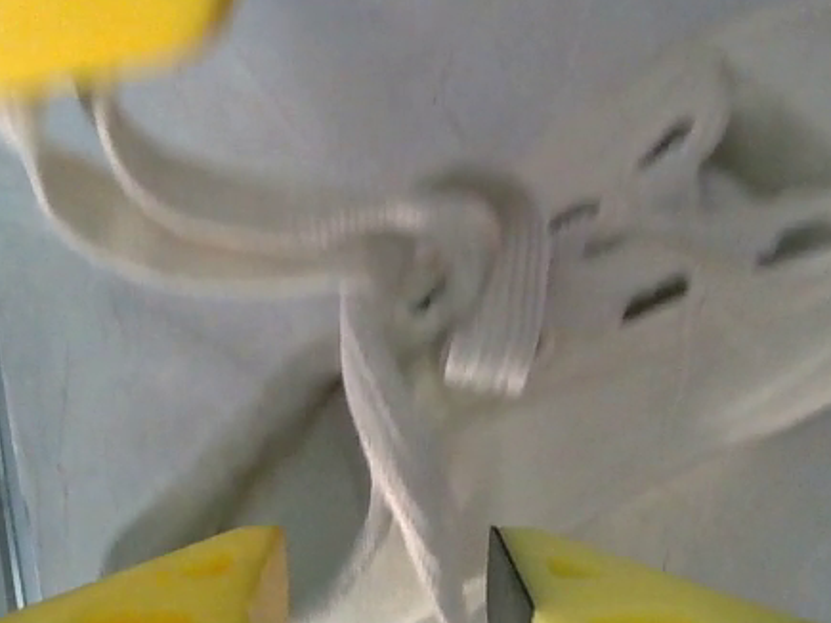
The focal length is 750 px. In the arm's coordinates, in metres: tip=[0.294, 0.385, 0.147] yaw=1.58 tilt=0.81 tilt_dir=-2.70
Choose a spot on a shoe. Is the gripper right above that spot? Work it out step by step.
Shoe: at (761, 228)
Going straight down, the gripper lands at: (580, 517)
Error right in the image ≈ 0.052 m
Error up in the image ≈ 0.060 m
Image right, in the arm's axes = (cos(yaw), sin(yaw)) = (cos(1.58), sin(1.58)) = (-0.009, 1.000)
Image up, in the arm's axes = (-sin(yaw), cos(yaw)) = (-1.000, -0.009)
Move = error right * image right + error up * image up = 0.052 * (-0.009, 1.000) + 0.060 * (-1.000, -0.009) = (-0.060, 0.051) m
Target = tip + move = (0.294, 0.385) + (-0.060, 0.051) = (0.234, 0.436) m
Length of the move = sqrt((-0.060)^2 + 0.051^2) = 0.079 m
Lined up (within 0.02 m)? 0.079 >= 0.02, so no
